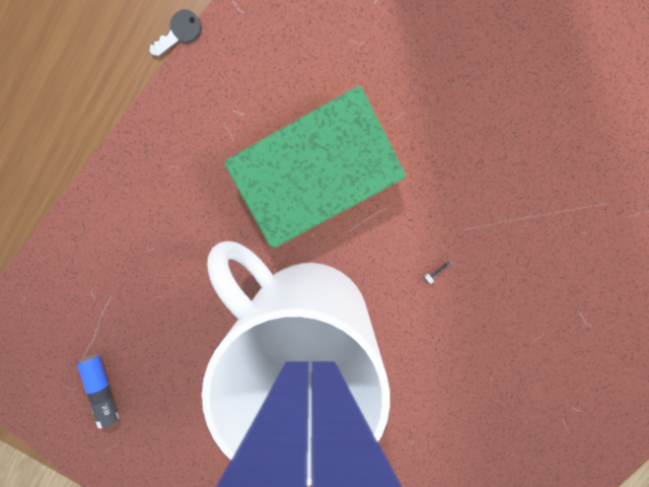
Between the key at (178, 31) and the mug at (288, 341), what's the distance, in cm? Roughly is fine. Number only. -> 22
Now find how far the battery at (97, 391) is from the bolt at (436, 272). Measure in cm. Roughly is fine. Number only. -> 25
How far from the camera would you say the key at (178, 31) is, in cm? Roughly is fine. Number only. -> 26
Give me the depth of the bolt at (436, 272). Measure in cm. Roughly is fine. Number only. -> 27
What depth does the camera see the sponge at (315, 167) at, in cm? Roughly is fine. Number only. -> 24
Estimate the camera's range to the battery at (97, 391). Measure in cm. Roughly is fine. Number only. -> 28
